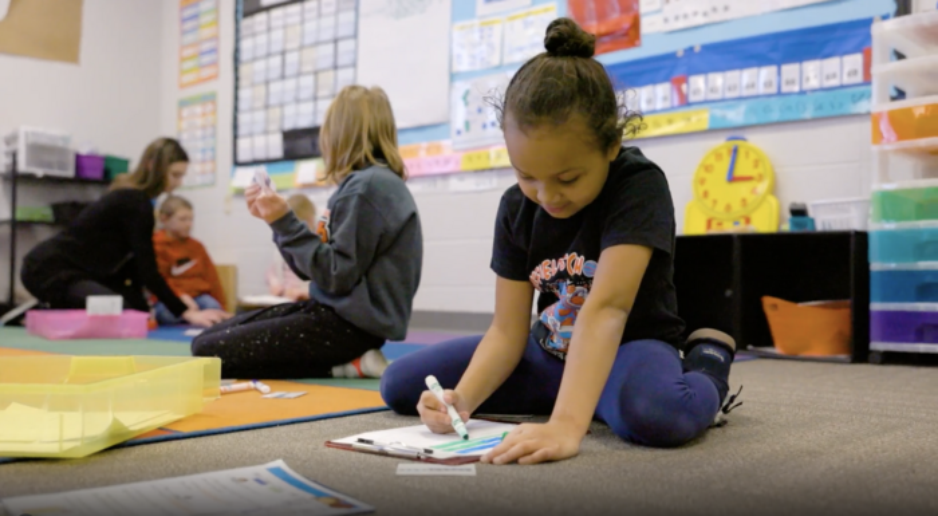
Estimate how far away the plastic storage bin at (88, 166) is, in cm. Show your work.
Edge pixels: (75, 166), (104, 166)
True size ≈ 15.1 cm
Size in pixels = 104 − 75 = 29 px
Focal length ≈ 860 px
Depth = focal length × true size / size in pixels = 860 × 15.1 / 29 = 447.8 cm
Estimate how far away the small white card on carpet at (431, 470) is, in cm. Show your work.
Edge pixels: (395, 468), (476, 470)
True size ≈ 9.1 cm
Size in pixels = √((476 − 395)² + (470 − 468)²) = 81 px
Depth = focal length × true size / size in pixels = 860 × 9.1 / 81 = 96.6 cm
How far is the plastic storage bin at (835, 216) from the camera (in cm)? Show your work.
Edge pixels: (809, 212), (869, 212)
True size ≈ 17.8 cm
Size in pixels = 869 − 809 = 60 px
Depth = focal length × true size / size in pixels = 860 × 17.8 / 60 = 255.1 cm
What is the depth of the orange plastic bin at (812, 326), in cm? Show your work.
Edge pixels: (767, 322), (851, 326)
True size ≈ 25.4 cm
Size in pixels = √((851 − 767)² + (326 − 322)²) = 84 px
Depth = focal length × true size / size in pixels = 860 × 25.4 / 84 = 260.0 cm
